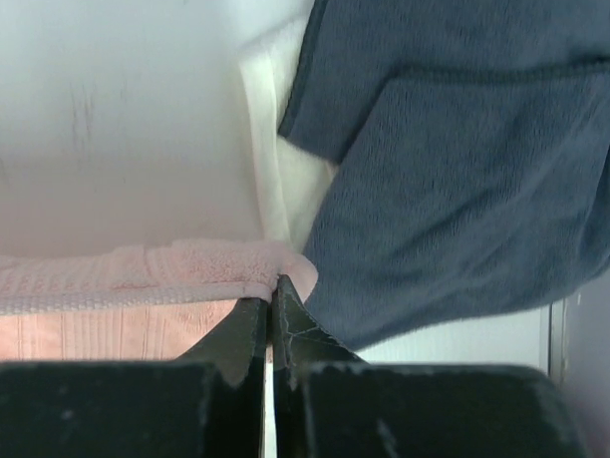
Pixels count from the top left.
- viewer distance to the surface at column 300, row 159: 23.0 cm
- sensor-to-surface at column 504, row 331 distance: 29.2 cm
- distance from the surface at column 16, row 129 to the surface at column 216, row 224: 11.0 cm
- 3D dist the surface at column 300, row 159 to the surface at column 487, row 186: 9.6 cm
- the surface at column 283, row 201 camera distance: 23.5 cm
